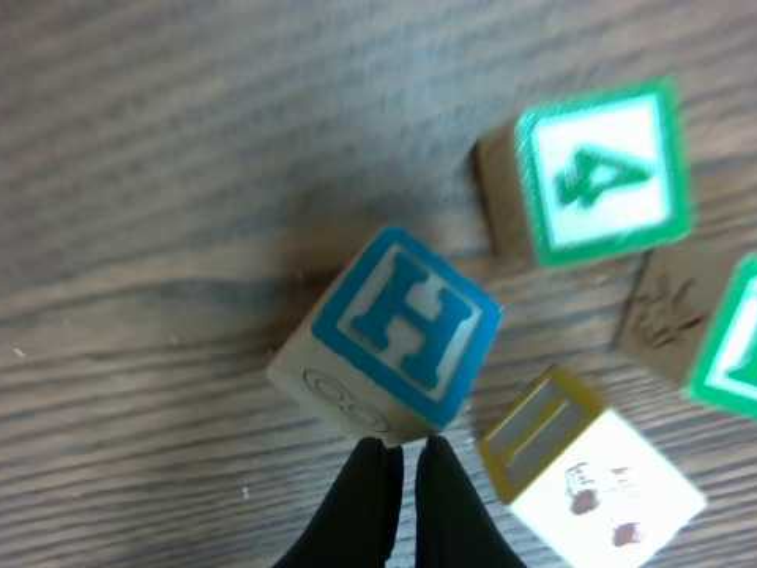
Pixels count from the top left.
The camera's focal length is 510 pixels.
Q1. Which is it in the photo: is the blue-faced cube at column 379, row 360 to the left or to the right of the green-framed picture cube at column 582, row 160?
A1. left

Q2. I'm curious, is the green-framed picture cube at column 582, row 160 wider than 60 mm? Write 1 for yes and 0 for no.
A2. 0

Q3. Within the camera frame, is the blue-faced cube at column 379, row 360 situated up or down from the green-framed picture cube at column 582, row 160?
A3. down

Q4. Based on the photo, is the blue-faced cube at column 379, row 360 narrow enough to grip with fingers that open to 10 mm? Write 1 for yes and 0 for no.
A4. 0

